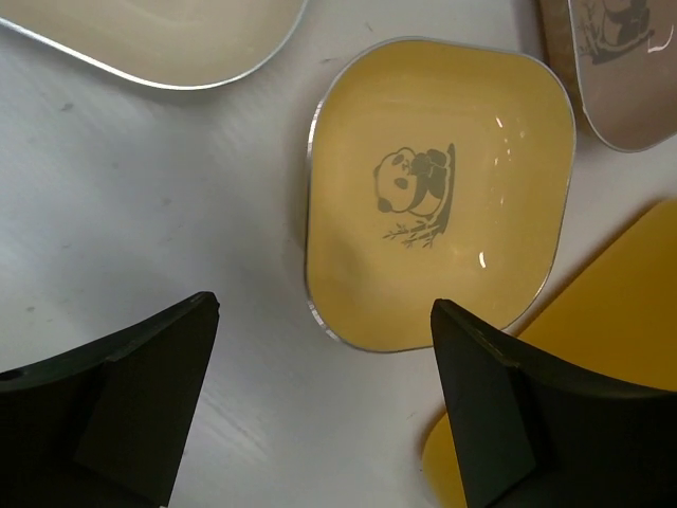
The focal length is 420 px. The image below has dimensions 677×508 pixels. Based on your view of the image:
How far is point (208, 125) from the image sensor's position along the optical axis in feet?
0.59

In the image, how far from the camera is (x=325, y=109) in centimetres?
17.7

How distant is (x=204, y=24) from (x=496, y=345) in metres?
0.16

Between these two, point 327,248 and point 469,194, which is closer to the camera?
point 327,248

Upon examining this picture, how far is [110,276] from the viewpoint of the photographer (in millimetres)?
183

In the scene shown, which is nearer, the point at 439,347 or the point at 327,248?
the point at 439,347

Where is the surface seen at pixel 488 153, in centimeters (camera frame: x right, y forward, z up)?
(8.5, 23.4, 5.9)

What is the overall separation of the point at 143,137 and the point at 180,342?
0.328ft

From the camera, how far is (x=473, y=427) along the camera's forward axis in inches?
3.97

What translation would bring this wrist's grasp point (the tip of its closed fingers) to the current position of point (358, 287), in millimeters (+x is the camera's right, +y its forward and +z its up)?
(17, 75, 1)

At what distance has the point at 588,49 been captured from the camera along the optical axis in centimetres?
23.8

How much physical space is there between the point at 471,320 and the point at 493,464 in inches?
1.51

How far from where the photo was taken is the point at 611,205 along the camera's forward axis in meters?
0.28

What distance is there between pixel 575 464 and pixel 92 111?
0.19m

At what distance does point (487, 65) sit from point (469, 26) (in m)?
0.03

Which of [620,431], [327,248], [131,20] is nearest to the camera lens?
[620,431]

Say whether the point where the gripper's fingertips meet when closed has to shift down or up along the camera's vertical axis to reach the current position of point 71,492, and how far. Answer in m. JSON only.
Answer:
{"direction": "down", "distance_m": 0.026}

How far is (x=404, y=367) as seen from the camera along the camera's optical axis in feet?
0.84

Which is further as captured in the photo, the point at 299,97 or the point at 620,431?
the point at 299,97

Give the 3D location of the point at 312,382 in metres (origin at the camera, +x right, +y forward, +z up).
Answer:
(-0.015, 0.236, -0.071)

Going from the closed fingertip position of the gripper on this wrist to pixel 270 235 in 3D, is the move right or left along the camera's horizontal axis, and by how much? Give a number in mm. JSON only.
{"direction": "left", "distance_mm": 27}

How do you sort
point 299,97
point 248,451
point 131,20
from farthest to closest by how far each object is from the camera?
point 248,451
point 299,97
point 131,20

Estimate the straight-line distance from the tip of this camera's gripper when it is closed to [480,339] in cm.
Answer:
6.4

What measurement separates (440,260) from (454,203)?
0.03 m

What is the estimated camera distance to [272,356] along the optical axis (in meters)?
0.22

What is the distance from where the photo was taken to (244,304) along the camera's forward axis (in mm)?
209

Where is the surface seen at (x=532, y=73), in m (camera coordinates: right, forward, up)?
(0.094, 0.199, 0.089)
